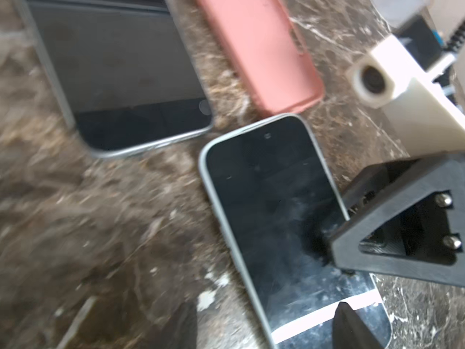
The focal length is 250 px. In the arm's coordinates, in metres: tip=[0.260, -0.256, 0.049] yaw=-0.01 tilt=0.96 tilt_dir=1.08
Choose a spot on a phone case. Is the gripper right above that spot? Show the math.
Phone case: pixel (262, 41)
Going straight down, the gripper lands at: (215, 308)
Error right in the picture ≈ 0.025 m
Error up in the picture ≈ 0.176 m
Picture right, in the arm's axes = (cos(yaw), sin(yaw)) = (cos(-0.01), sin(-0.01)) = (1.000, -0.010)
Picture up, in the arm's axes = (-sin(yaw), cos(yaw)) = (0.010, 1.000)
Move = error right × picture right + error up × picture up = 0.025 × (1.000, -0.010) + 0.176 × (0.010, 1.000) = (0.027, 0.176) m
Target = tip + move = (0.260, -0.256) + (0.027, 0.176) = (0.287, -0.080) m
Length of the move = √(0.027² + 0.176²) = 0.178 m
Lined up (within 0.02 m)? 0.178 ≥ 0.02, so no
